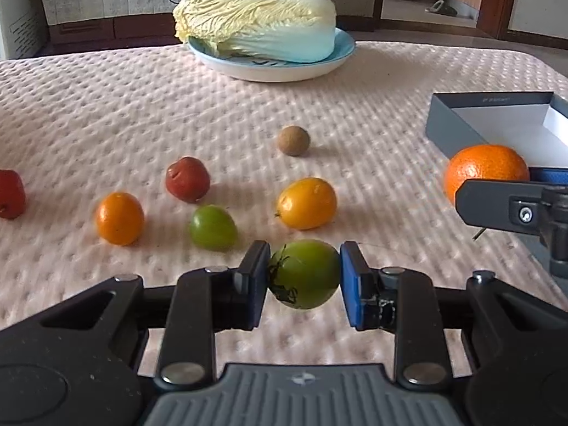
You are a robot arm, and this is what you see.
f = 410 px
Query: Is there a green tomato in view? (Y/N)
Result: Y.
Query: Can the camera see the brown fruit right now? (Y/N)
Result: Y.
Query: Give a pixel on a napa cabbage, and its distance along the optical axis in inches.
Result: (260,26), 17 inches
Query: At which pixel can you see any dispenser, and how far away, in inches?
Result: Dispenser not found.
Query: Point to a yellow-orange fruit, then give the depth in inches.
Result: (307,202), 10 inches
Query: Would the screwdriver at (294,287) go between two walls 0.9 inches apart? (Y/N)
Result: No screwdriver in view.
